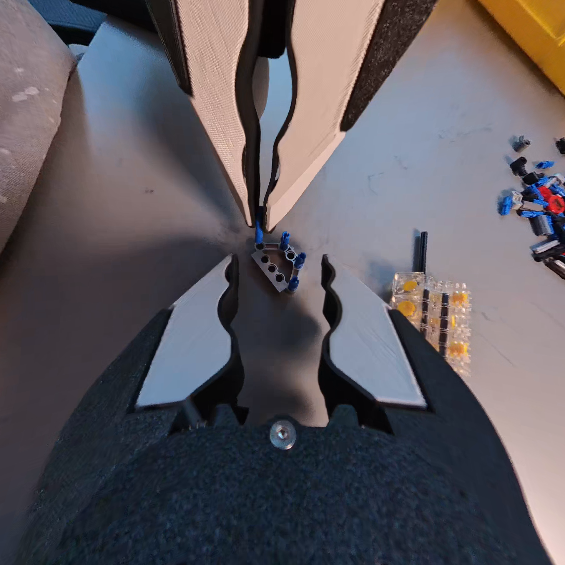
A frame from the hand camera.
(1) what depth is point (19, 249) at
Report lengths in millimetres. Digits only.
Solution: 152
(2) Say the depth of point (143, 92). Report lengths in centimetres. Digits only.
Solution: 19.5
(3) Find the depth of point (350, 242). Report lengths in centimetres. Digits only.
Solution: 17.7
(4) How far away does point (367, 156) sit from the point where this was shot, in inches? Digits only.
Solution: 7.9
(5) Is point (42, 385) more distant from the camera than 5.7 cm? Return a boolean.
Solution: True
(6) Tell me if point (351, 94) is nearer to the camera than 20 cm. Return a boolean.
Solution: True
